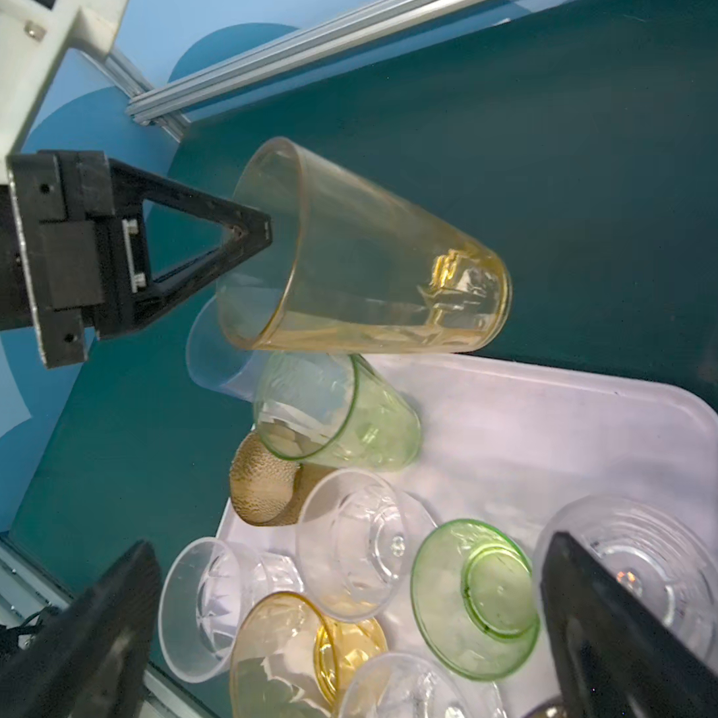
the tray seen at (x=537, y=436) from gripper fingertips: 11.4 in.
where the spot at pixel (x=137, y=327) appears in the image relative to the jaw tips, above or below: Above.
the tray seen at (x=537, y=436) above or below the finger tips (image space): Above.
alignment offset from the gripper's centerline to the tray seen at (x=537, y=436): Right 6.0 in; down 5.8 in.
